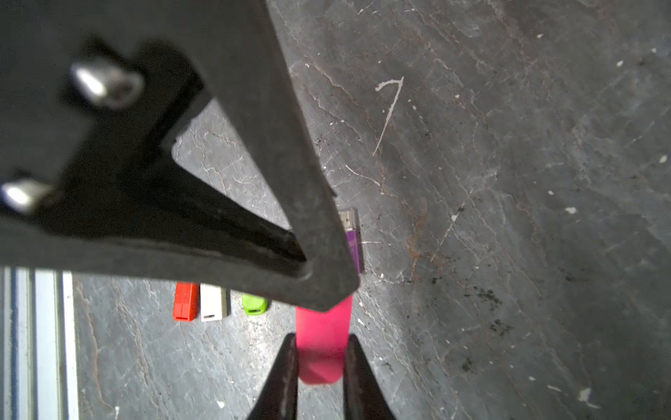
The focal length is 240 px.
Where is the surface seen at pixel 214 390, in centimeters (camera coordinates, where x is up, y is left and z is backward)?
(-13.1, 8.6, -18.5)

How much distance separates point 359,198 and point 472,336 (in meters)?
0.123

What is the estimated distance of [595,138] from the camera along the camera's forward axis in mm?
176

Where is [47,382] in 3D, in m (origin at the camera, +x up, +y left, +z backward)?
(-0.141, 0.241, -0.205)

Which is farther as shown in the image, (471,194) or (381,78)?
(381,78)

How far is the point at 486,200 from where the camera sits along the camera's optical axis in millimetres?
179

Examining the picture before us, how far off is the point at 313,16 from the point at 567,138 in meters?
0.236

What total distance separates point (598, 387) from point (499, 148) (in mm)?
161

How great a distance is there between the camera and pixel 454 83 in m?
0.197

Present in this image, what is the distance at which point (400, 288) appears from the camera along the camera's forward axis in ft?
0.583

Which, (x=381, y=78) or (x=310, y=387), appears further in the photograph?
(x=381, y=78)

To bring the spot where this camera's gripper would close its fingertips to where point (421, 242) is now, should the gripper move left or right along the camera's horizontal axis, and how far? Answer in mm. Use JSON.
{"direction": "right", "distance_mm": 75}

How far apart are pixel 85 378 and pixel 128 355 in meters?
0.043

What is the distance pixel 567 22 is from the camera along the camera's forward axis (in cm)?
19.2

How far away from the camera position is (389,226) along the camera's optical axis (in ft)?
0.611

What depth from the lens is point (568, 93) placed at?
0.183 meters

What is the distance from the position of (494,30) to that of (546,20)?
40mm

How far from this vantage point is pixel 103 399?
196mm

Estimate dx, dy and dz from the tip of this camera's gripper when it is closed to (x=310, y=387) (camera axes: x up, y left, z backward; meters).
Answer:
(-0.072, 0.010, -0.080)

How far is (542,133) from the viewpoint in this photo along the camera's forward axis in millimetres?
181

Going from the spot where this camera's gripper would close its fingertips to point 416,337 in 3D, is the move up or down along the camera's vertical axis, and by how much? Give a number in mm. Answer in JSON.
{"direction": "down", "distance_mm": 35}

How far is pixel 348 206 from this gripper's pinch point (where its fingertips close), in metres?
0.113

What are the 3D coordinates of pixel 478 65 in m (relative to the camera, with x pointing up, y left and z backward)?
(0.113, -0.130, -0.197)

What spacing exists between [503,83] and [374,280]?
182 mm
